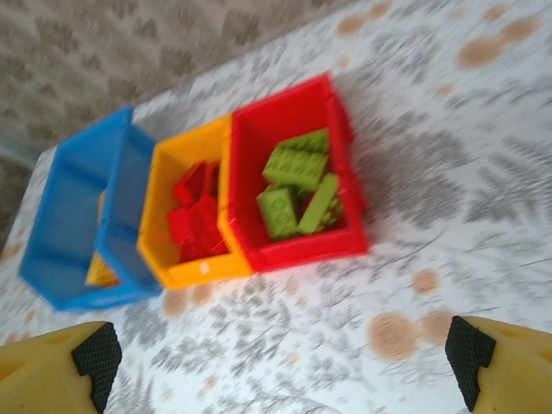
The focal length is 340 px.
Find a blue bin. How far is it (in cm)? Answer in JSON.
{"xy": [116, 170], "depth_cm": 39.4}
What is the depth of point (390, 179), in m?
0.34
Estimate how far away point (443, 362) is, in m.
0.26
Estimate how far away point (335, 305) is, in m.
0.32
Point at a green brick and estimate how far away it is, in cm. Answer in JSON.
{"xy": [277, 204], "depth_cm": 35.3}
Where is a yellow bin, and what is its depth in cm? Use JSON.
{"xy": [205, 142], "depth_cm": 41.7}
